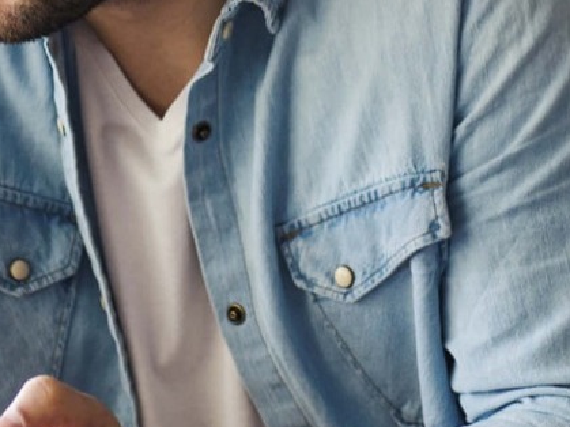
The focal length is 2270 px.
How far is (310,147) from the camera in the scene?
1516 mm

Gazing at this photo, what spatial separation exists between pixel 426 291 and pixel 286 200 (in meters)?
0.12

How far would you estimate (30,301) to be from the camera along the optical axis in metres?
1.53

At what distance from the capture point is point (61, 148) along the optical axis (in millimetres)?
1531

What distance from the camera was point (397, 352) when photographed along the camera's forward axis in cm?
153

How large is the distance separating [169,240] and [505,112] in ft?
0.83

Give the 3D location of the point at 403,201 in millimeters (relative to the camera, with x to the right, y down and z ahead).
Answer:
(74, -7, 1466)

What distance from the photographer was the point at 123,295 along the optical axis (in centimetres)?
156

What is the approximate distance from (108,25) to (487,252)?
33 centimetres

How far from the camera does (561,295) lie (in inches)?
54.8

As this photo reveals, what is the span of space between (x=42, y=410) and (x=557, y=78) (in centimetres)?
46

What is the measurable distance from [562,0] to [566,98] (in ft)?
0.23

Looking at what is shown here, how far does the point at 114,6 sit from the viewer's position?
1.57 meters

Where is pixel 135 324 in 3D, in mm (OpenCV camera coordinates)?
(-103, 76, 1566)

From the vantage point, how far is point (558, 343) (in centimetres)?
138

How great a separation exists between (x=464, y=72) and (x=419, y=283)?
0.14m

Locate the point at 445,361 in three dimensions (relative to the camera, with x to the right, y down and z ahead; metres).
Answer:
(0.10, 0.09, 1.48)

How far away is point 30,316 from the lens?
154cm
